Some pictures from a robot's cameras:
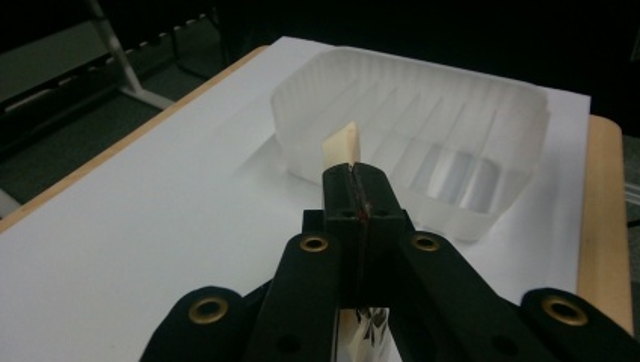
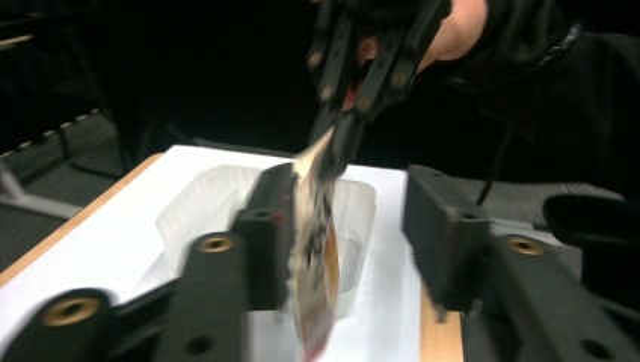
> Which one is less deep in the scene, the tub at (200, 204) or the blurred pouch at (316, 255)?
the blurred pouch
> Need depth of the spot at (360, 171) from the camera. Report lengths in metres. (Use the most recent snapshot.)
0.589 m
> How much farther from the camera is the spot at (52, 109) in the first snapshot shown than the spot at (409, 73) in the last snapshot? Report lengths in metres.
1.511 m
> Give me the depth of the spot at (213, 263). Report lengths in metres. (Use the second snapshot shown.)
0.063 m
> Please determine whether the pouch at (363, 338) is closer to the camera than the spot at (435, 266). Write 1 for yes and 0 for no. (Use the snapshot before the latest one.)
0
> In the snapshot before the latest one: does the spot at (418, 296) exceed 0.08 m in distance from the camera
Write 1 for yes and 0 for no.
0
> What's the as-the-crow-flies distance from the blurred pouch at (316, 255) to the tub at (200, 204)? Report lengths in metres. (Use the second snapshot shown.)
0.305 m
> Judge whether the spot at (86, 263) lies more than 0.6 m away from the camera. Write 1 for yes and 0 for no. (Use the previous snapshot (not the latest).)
0
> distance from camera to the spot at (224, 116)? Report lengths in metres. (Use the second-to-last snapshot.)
0.453 m
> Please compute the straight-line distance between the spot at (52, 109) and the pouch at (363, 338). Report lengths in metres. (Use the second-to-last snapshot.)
2.162 m
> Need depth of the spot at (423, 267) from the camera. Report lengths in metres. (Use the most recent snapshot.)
0.089 m
